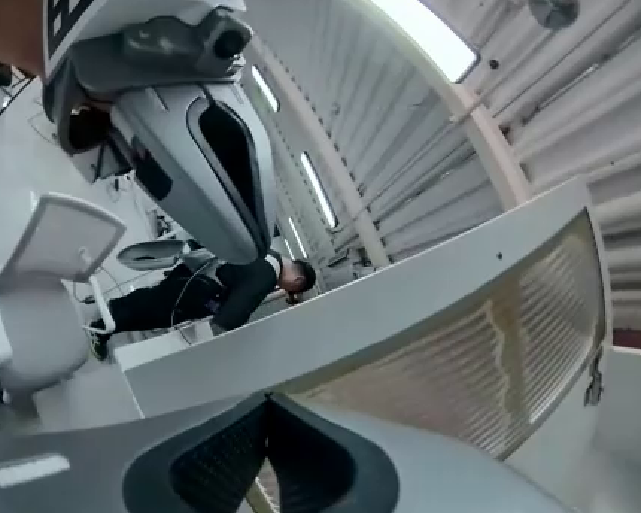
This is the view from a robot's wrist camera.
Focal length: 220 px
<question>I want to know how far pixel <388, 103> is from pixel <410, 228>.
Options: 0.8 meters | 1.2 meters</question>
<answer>1.2 meters</answer>
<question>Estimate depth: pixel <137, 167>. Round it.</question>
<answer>0.1 meters</answer>
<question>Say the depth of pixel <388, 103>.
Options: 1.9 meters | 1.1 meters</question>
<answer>1.9 meters</answer>
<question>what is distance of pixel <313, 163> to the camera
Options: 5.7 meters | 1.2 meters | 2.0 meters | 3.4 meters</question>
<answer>3.4 meters</answer>
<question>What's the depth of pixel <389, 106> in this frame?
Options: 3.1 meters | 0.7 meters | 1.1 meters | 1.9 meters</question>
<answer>1.9 meters</answer>
